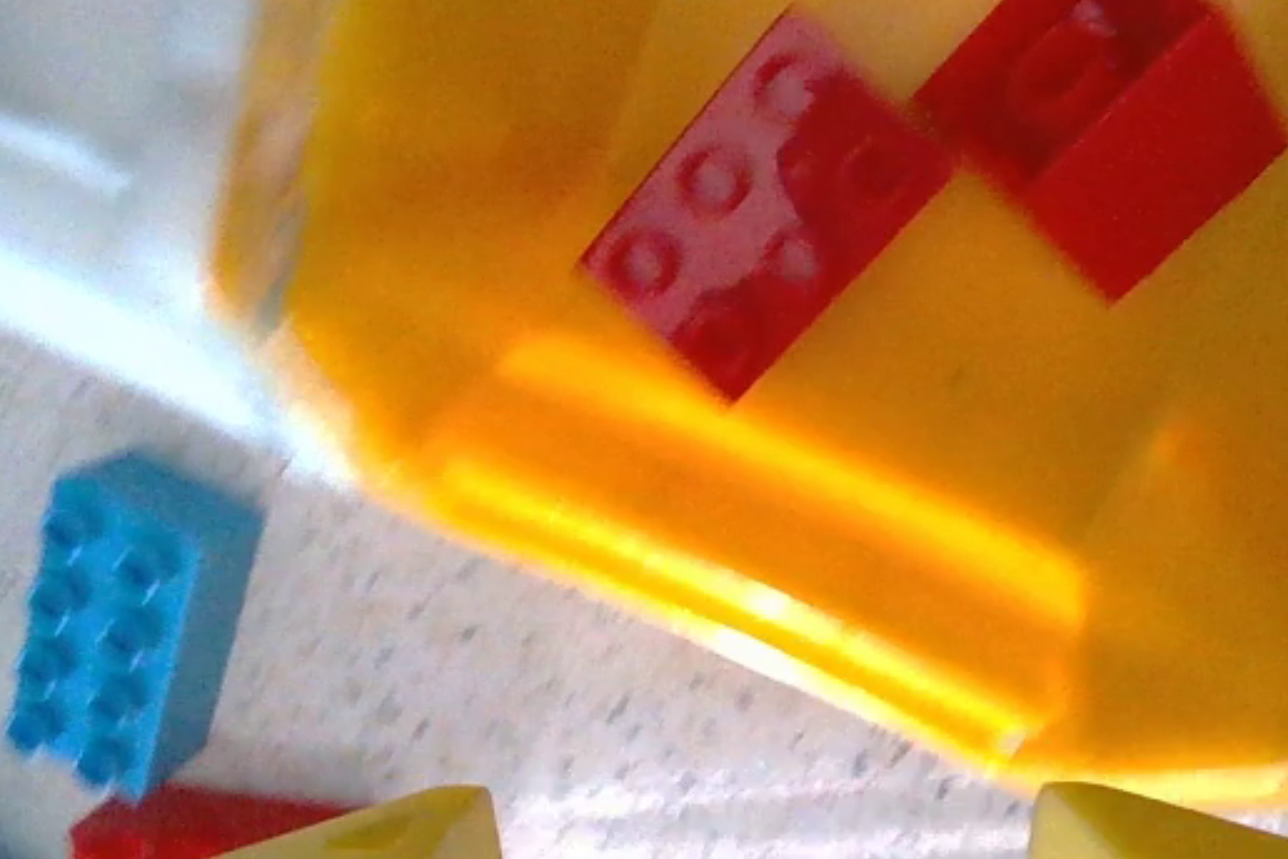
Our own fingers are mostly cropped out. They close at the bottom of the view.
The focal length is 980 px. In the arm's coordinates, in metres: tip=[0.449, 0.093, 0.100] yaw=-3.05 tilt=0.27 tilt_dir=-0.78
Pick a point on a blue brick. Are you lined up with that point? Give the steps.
Blue brick: pixel (126, 610)
Spot straight below the gripper: (816, 641)
Error right in the image ~ -0.133 m
Error up in the image ~ -0.013 m (as if seen from straight overhead; perspective puts the point's pixel above the landing spot)
Image right, in the arm's axes = (cos(yaw), sin(yaw)) = (cos(-3.05), sin(-3.05)) = (-0.996, -0.091)
Image up, in the arm's axes = (-sin(yaw), cos(yaw)) = (0.091, -0.996)
Move = error right * image right + error up * image up = -0.133 * (-0.996, -0.091) + (-0.013) * (0.091, -0.996) = (0.131, 0.025) m
Target = tip + move = (0.449, 0.093) + (0.131, 0.025) = (0.580, 0.118) m
Length of the move = sqrt(0.131**2 + 0.025**2) = 0.133 m
Lined up (within 0.02 m)? 0.133 >= 0.02, so no
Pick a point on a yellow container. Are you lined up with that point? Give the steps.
Yellow container: pixel (767, 533)
Spot straight below the gripper: (816, 641)
Error right in the image ~ -0.009 m
Error up in the image ~ 0.013 m
Image right, in the arm's axes = (cos(yaw), sin(yaw)) = (cos(-3.05), sin(-3.05)) = (-0.996, -0.091)
Image up, in the arm's axes = (-sin(yaw), cos(yaw)) = (0.091, -0.996)
Move = error right * image right + error up * image up = -0.009 * (-0.996, -0.091) + 0.013 * (0.091, -0.996) = (0.010, -0.012) m
Target = tip + move = (0.449, 0.093) + (0.010, -0.012) = (0.459, 0.081) m
Length of the move = sqrt(0.010**2 + (-0.012)**2) = 0.016 m
Lined up (within 0.02 m)? 0.016 < 0.02, so yes
